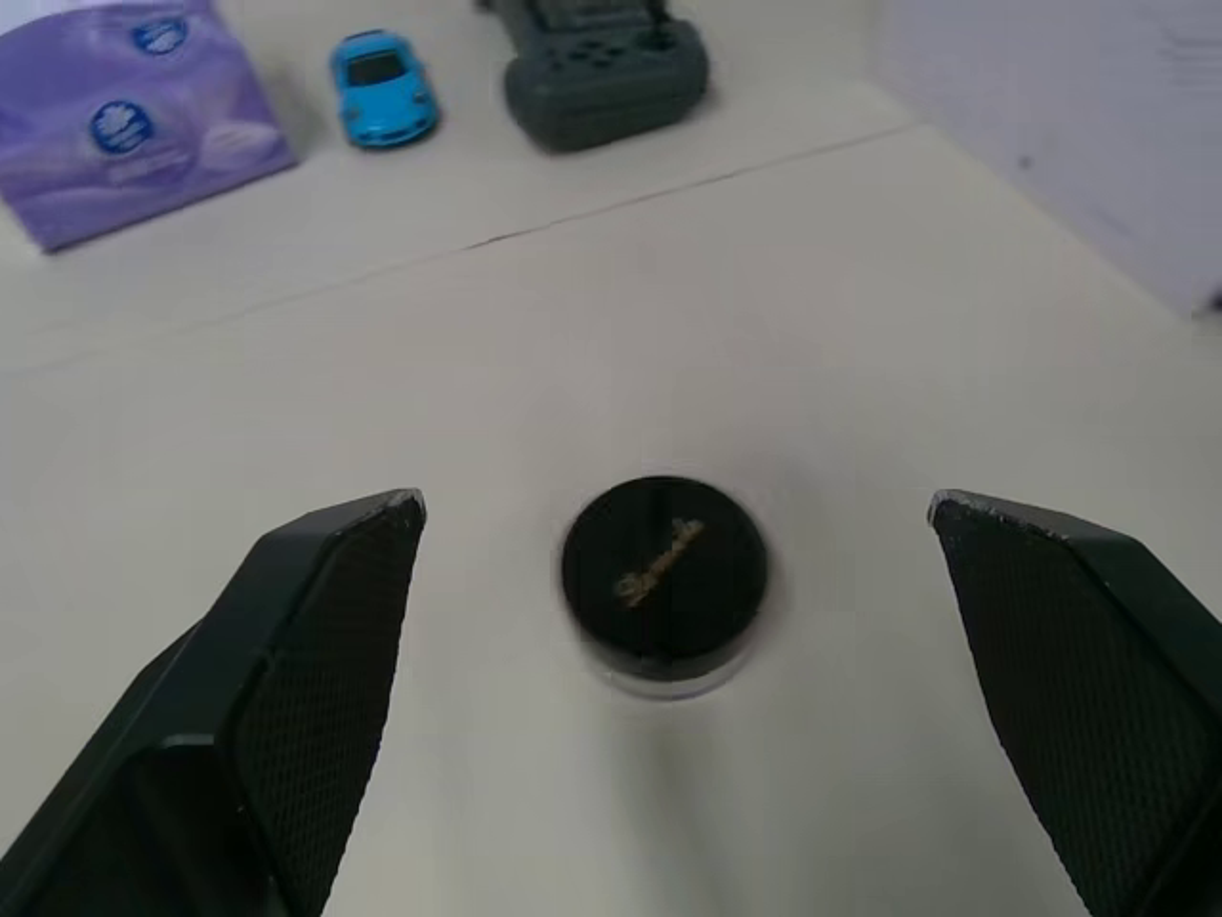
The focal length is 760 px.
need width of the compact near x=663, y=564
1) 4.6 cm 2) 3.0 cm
1)
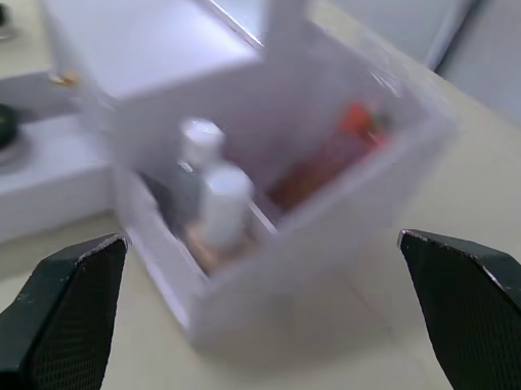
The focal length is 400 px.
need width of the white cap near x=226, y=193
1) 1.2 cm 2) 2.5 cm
2)
